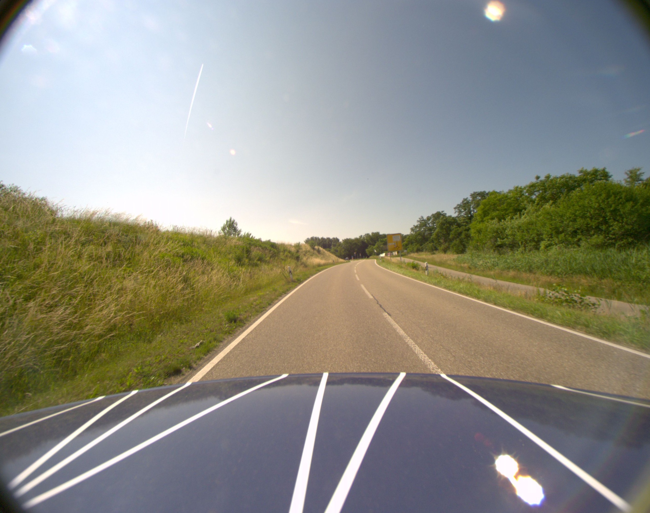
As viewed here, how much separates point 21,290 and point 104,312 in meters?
1.88

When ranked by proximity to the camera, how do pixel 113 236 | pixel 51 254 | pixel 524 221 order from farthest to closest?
pixel 524 221, pixel 113 236, pixel 51 254

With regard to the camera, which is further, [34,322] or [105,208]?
[105,208]

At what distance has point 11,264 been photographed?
5525 millimetres

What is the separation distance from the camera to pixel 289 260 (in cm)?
2743

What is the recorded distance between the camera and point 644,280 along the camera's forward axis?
11074 millimetres

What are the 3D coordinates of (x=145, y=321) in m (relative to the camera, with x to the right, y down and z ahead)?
(-4.53, 1.55, 5.71)

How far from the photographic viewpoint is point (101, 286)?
6.07m

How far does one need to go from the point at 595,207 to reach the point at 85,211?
30.1m

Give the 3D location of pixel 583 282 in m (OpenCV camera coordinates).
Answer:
(14.73, 1.35, 13.06)

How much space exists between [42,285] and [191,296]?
3.51m

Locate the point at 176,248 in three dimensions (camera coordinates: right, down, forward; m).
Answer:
(-7.17, -0.48, 10.91)

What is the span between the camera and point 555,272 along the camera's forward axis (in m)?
15.5

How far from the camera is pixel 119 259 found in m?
7.43

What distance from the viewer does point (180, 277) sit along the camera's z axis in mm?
8894

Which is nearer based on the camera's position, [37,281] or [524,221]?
[37,281]

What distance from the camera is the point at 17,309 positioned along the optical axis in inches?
182

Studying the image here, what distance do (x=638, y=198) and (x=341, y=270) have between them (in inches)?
864

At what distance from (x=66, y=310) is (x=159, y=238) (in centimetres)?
815

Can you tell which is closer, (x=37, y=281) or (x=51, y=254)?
(x=37, y=281)

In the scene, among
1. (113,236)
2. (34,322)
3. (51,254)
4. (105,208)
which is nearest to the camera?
(34,322)

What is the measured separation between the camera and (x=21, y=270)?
5.46 m

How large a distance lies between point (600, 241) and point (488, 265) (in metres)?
8.77
